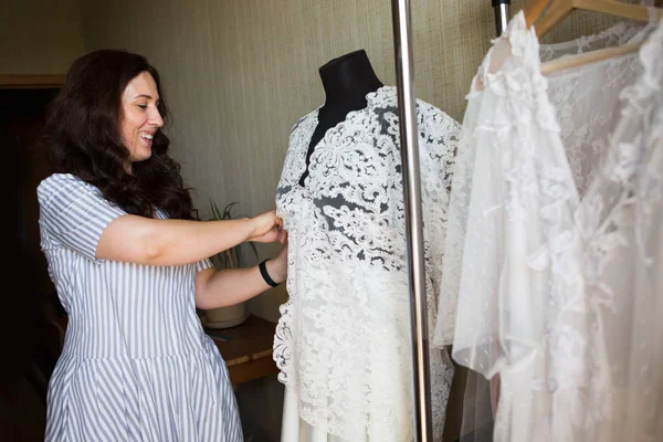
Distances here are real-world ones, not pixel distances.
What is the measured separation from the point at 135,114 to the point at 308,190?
0.47m

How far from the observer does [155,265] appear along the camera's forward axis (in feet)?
4.04

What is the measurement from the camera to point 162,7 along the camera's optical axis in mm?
2666

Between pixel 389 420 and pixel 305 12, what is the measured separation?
3.86 feet

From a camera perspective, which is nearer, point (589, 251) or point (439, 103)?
point (589, 251)

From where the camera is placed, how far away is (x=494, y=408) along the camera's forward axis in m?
0.83

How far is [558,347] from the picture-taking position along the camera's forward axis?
2.40 feet

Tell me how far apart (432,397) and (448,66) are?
0.69 m

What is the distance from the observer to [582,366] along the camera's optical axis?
730 mm

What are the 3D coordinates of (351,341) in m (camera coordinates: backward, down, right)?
(-1.08, 0.22, 0.04)

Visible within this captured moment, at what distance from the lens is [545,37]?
3.47 feet

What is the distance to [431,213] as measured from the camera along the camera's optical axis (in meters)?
1.03

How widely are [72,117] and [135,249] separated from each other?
356 millimetres

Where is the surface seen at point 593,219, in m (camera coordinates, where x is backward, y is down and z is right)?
(-0.71, 0.00, 0.32)

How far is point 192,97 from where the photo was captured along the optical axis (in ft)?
8.20

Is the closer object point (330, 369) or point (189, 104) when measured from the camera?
point (330, 369)

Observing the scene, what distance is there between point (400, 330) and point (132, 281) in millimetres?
585

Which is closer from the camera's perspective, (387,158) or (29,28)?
(387,158)

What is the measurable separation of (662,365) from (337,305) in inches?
22.0

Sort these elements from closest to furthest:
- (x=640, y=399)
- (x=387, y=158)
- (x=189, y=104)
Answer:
1. (x=640, y=399)
2. (x=387, y=158)
3. (x=189, y=104)

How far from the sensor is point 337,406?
108 centimetres

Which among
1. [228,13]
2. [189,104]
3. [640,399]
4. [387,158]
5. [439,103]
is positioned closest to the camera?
[640,399]

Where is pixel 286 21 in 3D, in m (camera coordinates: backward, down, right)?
(-1.80, -0.61, -0.14)
